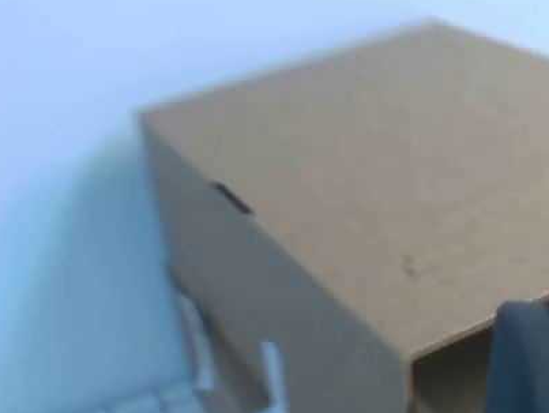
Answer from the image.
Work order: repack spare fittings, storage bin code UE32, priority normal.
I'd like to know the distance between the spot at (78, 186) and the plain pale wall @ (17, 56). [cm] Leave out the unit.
10.9

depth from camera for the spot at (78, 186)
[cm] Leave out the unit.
61.0

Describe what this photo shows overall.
A brown cardboard box with an open side fills much of the view, set against a plain, pale bluish background. Some light, blurry pieces are low down beside the box, and part of a dark object shows at the right edge. The picture is somewhat blurred.

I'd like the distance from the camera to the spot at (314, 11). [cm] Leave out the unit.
61.4

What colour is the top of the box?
The top of the box is brown.

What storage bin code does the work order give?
The storage bin code is UE32.

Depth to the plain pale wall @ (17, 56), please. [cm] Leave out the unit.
54.9

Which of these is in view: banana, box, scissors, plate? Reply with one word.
Box

